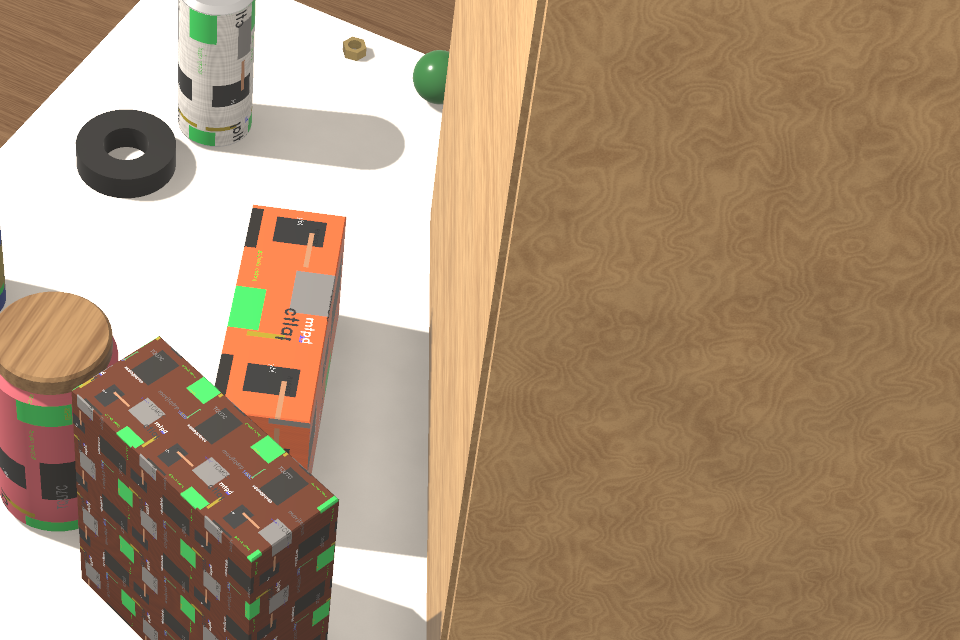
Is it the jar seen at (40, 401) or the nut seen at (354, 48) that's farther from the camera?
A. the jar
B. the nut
B
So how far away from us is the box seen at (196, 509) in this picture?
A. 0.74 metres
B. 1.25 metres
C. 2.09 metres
B
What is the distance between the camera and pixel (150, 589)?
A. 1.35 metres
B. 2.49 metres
A
